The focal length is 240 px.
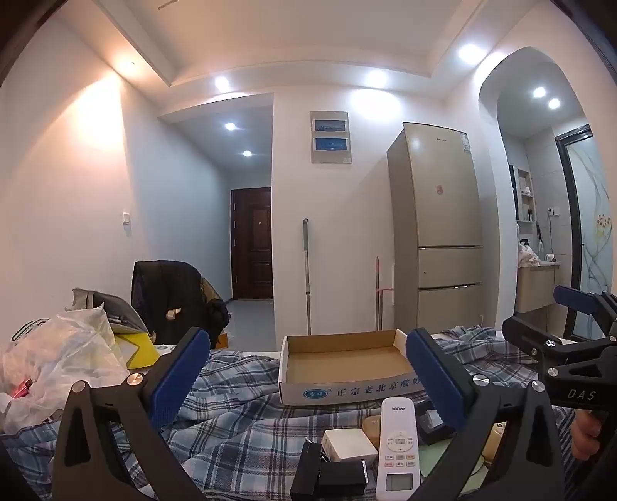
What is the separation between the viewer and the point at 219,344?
82.67 inches

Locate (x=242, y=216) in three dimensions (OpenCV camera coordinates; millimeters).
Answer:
(-1271, -848, 4404)

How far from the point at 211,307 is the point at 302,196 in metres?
1.046

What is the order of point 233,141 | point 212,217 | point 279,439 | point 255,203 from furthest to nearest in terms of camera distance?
1. point 255,203
2. point 212,217
3. point 233,141
4. point 279,439

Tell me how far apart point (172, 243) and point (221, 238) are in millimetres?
1595

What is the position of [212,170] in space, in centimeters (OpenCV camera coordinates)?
(-157.5, -148.7, 348.5)

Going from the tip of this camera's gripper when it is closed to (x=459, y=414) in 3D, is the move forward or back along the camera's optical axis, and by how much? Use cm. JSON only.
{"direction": "back", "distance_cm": 7.5}

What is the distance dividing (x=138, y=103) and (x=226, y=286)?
3404 millimetres

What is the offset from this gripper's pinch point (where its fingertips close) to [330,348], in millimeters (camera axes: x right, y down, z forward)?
(46, 144, 328)

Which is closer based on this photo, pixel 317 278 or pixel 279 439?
pixel 279 439

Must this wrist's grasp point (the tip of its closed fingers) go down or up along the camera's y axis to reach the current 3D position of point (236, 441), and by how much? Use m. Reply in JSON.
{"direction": "down", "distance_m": 0.163}

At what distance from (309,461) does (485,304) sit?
1.965 m

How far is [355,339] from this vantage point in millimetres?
461

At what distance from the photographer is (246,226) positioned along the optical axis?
4.403m

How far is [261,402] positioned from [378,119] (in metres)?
2.158

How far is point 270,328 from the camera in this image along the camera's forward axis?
2.819m

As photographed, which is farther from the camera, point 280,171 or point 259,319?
point 259,319

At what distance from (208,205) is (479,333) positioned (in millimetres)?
3713

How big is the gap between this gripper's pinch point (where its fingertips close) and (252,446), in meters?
0.190

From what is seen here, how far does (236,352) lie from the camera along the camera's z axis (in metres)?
0.479

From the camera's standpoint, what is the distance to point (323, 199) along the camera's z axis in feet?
5.847

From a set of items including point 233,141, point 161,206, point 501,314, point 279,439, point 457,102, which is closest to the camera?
point 279,439

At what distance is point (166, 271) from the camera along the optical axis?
1.293 m

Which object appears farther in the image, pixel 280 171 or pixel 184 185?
pixel 184 185

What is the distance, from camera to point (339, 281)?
1786mm

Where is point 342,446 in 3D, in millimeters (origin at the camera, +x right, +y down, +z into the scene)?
(34, 186, 181)

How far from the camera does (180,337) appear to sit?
1.250 meters
